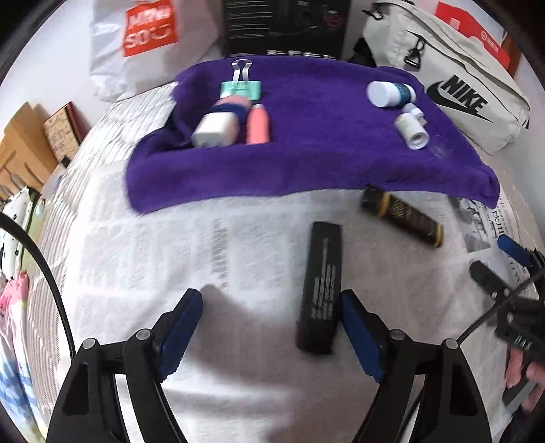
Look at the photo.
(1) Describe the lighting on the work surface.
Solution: Bright, with glossy reflections
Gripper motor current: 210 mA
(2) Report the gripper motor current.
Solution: The gripper motor current is 210 mA.
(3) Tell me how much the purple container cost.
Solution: I can't tell what the purple container cost from a photo.
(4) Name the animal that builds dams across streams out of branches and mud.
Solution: The beaver builds dams out of branches and mud.
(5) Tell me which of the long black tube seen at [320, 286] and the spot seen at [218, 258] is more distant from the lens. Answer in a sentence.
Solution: For the long black tube seen at [320, 286] versus the spot seen at [218, 258], the deeper object is the spot seen at [218, 258].
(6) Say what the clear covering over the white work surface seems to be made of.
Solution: Clear plastic
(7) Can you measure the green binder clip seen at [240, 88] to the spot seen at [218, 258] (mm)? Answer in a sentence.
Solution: The real-world distance between the green binder clip seen at [240, 88] and the spot seen at [218, 258] is approximately 189 mm.
